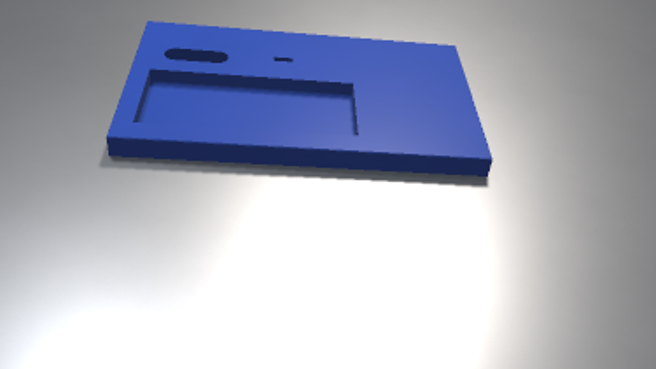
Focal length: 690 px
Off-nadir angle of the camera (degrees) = 50
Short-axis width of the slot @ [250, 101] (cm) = 5.3
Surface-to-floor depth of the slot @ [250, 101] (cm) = 0.8
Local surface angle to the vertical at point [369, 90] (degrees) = 90
